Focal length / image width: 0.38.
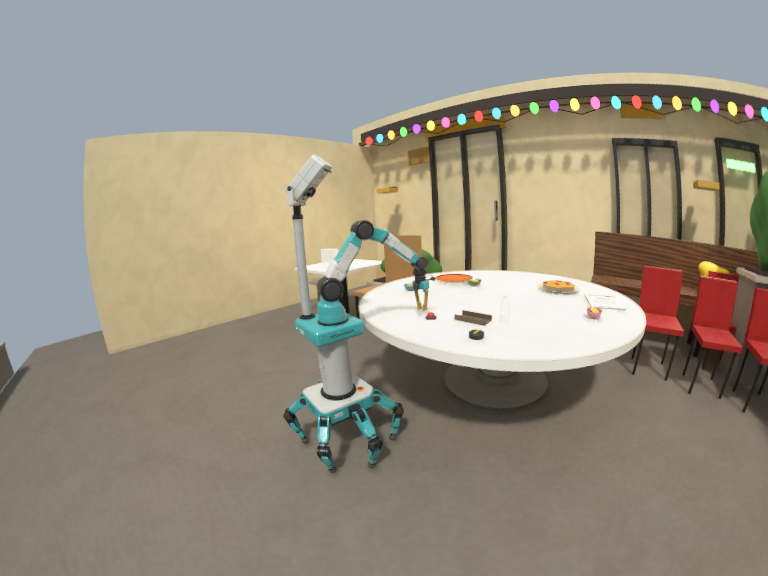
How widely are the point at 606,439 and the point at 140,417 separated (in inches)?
137.65

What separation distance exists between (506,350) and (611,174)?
3641 mm

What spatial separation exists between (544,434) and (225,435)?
7.101 ft

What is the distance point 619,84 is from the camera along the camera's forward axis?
2.291 m

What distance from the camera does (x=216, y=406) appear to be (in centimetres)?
200.4

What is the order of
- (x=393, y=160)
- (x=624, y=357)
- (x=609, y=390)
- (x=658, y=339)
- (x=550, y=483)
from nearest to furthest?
1. (x=550, y=483)
2. (x=609, y=390)
3. (x=624, y=357)
4. (x=658, y=339)
5. (x=393, y=160)

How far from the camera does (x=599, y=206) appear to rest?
3229 millimetres

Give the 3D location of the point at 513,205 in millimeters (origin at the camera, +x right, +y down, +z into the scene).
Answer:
(2026, -1291, 4160)

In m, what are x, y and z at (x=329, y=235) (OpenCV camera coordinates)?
(-1.033, -0.995, 5.433)

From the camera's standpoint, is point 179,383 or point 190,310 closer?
point 179,383

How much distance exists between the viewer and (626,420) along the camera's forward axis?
1432 mm

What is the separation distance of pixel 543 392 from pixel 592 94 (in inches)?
149.74

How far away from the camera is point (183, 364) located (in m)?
2.692

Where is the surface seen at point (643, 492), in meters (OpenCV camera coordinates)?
(1.392, 1.097, 0.844)

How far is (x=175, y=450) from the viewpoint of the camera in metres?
1.428

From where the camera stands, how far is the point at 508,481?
1.242 m

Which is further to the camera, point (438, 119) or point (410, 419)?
point (438, 119)

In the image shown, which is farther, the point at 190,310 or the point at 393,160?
the point at 393,160

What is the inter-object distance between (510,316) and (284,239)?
4078 mm

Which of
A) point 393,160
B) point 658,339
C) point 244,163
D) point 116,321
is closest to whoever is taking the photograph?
point 658,339

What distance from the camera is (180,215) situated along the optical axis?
11.180 ft

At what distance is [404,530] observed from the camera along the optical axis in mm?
1030

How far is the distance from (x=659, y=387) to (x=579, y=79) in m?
4.129
